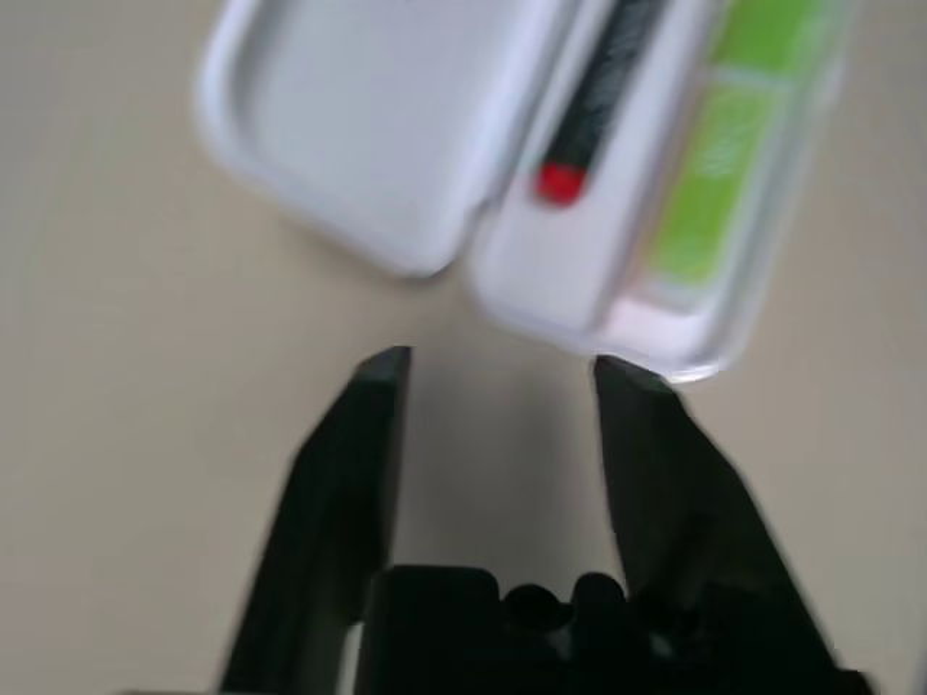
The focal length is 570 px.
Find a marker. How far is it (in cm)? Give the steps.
Location: (584, 126)
Edge pixels: (577, 88), (615, 105)
Apparent size = sqrt((615 - 577)^2 + (105 - 88)^2) = 42 px
Real size ≈ 1.3 cm
Distance = focal length * real size / apparent size = 570 * 1.3 / 42 = 17.6 cm
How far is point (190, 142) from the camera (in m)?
0.217
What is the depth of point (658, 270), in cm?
17.7
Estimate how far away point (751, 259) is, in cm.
17.4
